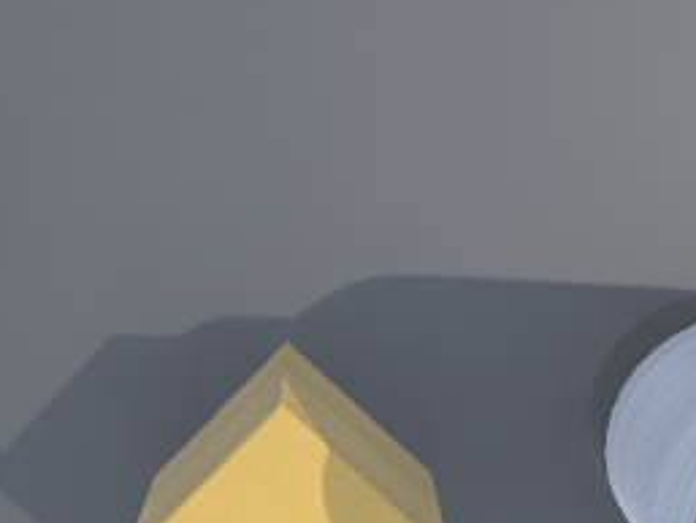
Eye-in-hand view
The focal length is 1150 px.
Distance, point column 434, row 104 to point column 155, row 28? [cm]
Best guess: 5.0 cm.

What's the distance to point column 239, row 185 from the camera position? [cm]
About 20.6 cm.

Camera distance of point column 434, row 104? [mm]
Around 204 mm.

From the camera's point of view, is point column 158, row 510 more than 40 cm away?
no

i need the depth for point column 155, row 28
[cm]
20.0 cm.

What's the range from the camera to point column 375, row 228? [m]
It's roughly 0.208 m from the lens.

